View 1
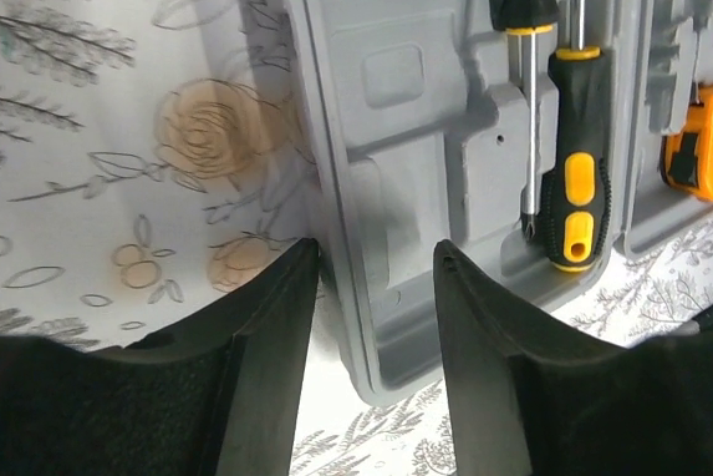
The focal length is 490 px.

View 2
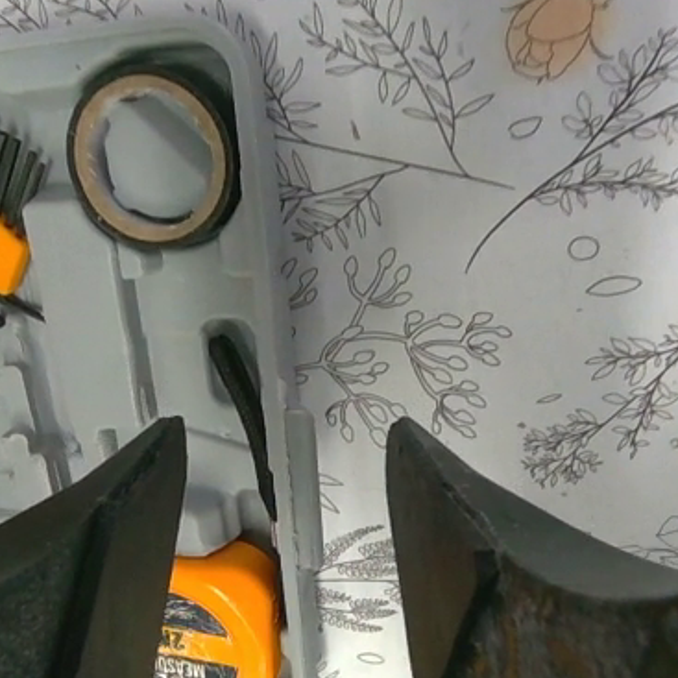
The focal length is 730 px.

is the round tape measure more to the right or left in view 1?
Right.

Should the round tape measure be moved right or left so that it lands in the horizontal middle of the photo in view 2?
Right.

